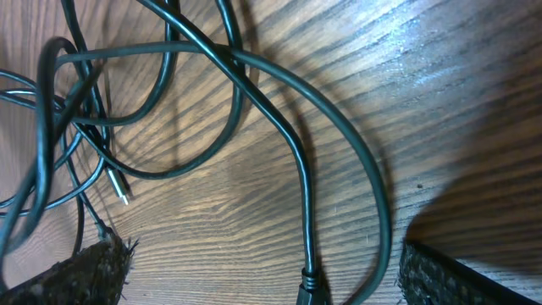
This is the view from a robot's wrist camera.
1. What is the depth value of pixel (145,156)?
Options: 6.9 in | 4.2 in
6.9 in
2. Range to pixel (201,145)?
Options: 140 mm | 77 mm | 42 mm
140 mm
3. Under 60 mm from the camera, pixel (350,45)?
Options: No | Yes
No
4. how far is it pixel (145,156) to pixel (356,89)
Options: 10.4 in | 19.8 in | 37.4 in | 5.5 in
5.5 in
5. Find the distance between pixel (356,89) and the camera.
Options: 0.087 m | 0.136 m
0.087 m
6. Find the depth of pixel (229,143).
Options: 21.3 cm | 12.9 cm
12.9 cm
